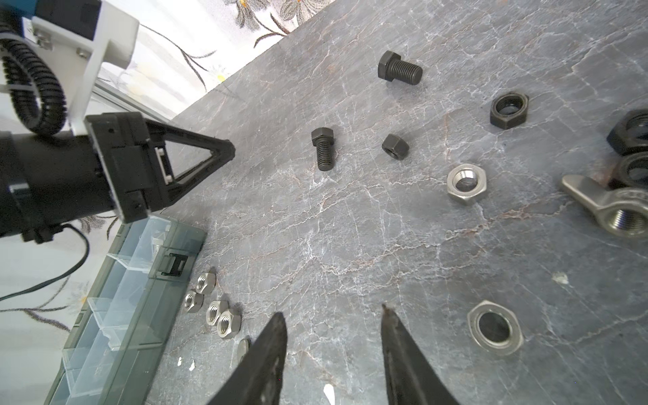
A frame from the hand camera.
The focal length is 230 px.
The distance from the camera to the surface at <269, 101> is 0.377 meters.
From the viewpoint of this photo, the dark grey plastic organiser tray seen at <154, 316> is 0.293 meters away.
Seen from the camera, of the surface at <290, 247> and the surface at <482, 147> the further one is the surface at <290, 247>.
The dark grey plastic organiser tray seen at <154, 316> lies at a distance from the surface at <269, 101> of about 0.326 meters.
